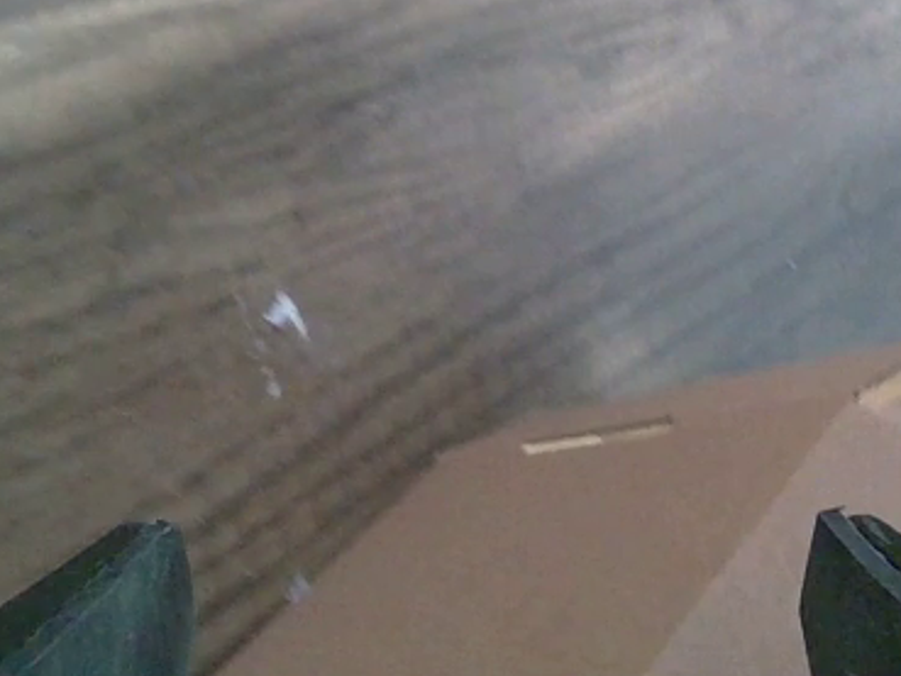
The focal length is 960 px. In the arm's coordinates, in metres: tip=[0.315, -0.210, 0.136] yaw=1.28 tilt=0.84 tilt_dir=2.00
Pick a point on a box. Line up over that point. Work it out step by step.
Box: pixel (562, 623)
Where the gripper would land: (97, 440)
Error right in the image ≈ 0.031 m
Error up in the image ≈ -0.017 m
Image right, in the arm's axes = (cos(yaw), sin(yaw)) = (cos(1.28), sin(1.28)) = (0.287, 0.958)
Image up, in the arm's axes = (-sin(yaw), cos(yaw)) = (-0.958, 0.287)
Move = error right × image right + error up × image up = 0.031 × (0.287, 0.958) + (-0.017) × (-0.958, 0.287) = (0.025, 0.025) m
New position = tip + move = (0.315, -0.210) + (0.025, 0.025) = (0.340, -0.185) m
Distance to move = √(0.025² + 0.025²) = 0.035 m
Already lined up (within 0.02 m)? 0.035 ≥ 0.02, so no
